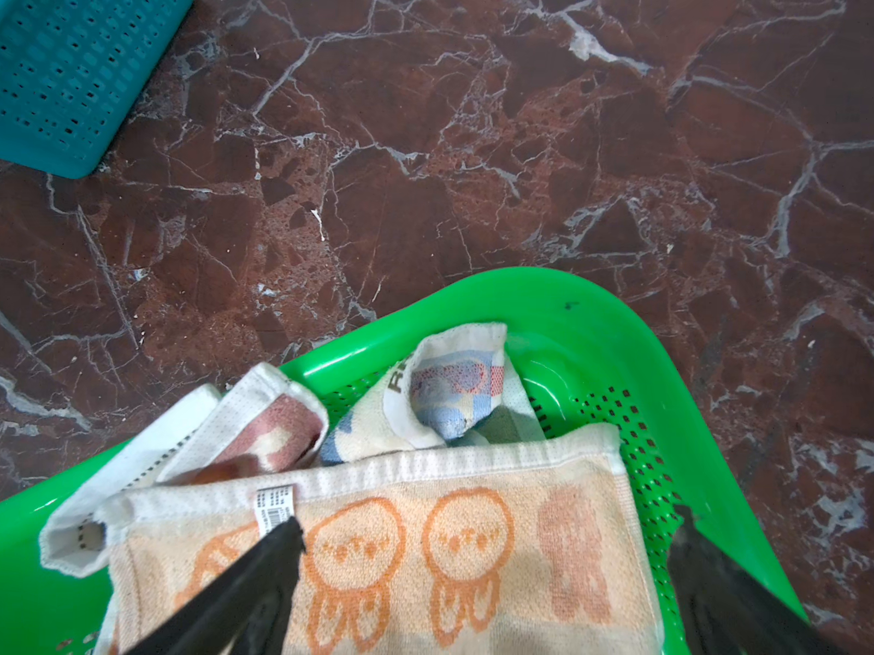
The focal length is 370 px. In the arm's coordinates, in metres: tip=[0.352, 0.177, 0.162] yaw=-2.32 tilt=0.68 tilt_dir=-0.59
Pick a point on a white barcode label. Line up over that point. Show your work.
White barcode label: pixel (272, 508)
Where the gripper would land: (502, 471)
Offset right in the image ≈ -0.099 m
Offset up in the image ≈ -0.008 m
Image right, in the arm's axes = (cos(yaw), sin(yaw)) = (cos(-2.32), sin(-2.32)) = (-0.681, -0.732)
Image up, in the arm's axes = (-sin(yaw), cos(yaw)) = (0.732, -0.681)
Move = offset right * image right + offset up * image up = -0.099 * (-0.681, -0.732) + (-0.008) * (0.732, -0.681) = (0.062, 0.078) m
Target = tip + move = (0.352, 0.177) + (0.062, 0.078) = (0.414, 0.255) m
Length of the move = sqrt(0.062^2 + 0.078^2) = 0.100 m
Lined up before the move (within 0.02 m)? 0.100 >= 0.02, so no
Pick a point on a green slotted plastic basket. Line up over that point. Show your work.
Green slotted plastic basket: pixel (596, 369)
Where the gripper would land: (502, 471)
Offset right in the image ≈ 0.050 m
Offset up in the image ≈ 0.049 m
Image right, in the arm's axes = (cos(yaw), sin(yaw)) = (cos(-2.32), sin(-2.32)) = (-0.681, -0.732)
Image up, in the arm's axes = (-sin(yaw), cos(yaw)) = (0.732, -0.681)
Move = offset right * image right + offset up * image up = 0.050 * (-0.681, -0.732) + 0.049 * (0.732, -0.681) = (0.002, -0.070) m
Target = tip + move = (0.352, 0.177) + (0.002, -0.070) = (0.354, 0.107) m
Length of the move = sqrt(0.002^2 + (-0.070)^2) = 0.070 m
Lined up before the move (within 0.02 m)? 0.070 >= 0.02, so no
